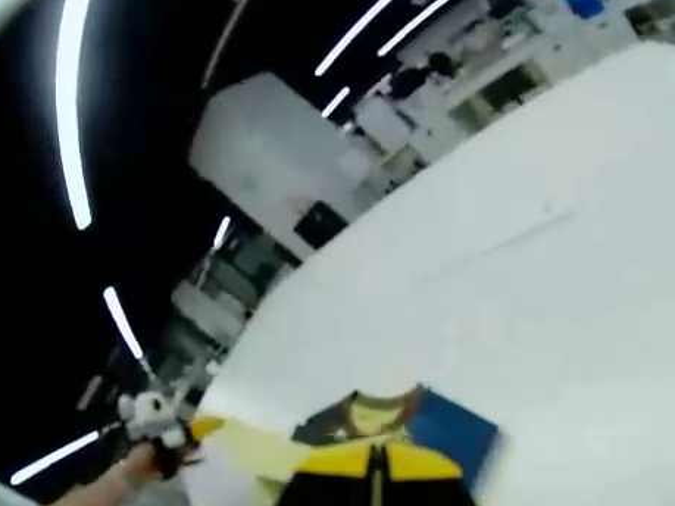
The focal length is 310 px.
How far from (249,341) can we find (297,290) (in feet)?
1.288

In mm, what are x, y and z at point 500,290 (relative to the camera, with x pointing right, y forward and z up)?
(179, 304, -38)

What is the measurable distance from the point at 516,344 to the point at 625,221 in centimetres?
17.3

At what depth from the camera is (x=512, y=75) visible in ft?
7.546

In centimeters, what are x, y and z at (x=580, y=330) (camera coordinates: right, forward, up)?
(19.2, 18.4, -5.5)

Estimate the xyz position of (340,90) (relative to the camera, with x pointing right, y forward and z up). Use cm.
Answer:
(-2.0, 499.9, 293.7)

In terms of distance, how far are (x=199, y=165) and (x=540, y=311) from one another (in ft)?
12.318

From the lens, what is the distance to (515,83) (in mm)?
2323

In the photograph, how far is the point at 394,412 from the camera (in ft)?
0.954

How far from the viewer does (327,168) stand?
3.047 metres

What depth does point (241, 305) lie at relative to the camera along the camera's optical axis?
5970 mm

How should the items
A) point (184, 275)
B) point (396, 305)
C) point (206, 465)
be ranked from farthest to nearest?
point (184, 275) > point (206, 465) > point (396, 305)

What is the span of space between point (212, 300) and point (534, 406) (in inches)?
238.37

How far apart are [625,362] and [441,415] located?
165mm

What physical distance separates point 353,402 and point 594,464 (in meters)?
0.305

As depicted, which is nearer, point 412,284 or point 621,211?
point 621,211

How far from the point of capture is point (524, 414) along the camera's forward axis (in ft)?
0.577

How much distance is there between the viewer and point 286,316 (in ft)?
3.615

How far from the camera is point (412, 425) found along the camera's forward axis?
0.251m

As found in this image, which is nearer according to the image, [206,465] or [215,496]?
[215,496]

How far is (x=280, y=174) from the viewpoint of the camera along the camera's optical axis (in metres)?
2.910

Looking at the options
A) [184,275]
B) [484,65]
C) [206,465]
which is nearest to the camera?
[206,465]

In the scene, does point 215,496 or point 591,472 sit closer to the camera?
point 591,472
